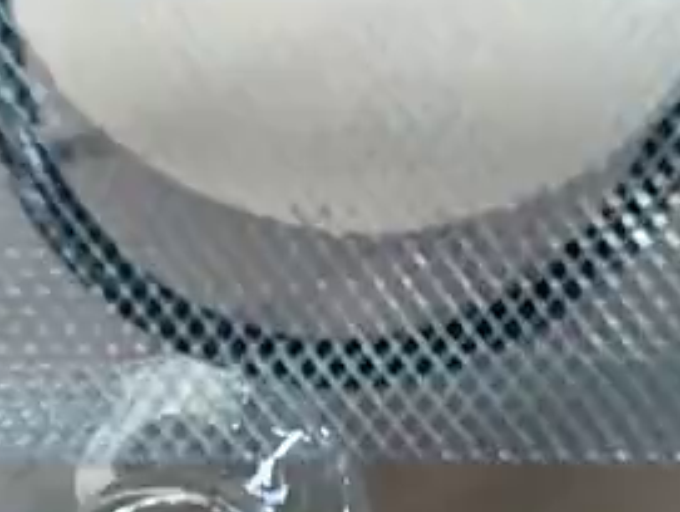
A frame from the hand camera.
**What's the camera depth reading for the surface at (134, 6)? A rough figure will do.**
around 0.10m

**Range to the surface at (641, 352)? A rough figure will do.**
around 0.11m

**Is the surface at (405, 415) out past 0.06m from the camera?**
yes

**Which one is farther, camera-wise: the surface at (595, 480) or the surface at (194, 169)?**
the surface at (595, 480)

**What depth does the camera see the surface at (71, 204) at? A rough figure will do.**
around 0.10m

